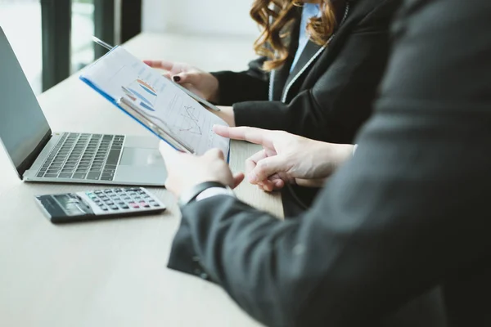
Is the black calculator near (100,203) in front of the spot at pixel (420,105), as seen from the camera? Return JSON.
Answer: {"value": false}
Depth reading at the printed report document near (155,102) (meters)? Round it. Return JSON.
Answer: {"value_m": 1.4}
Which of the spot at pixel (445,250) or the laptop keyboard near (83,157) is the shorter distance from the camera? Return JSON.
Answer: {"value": "spot at pixel (445,250)"}
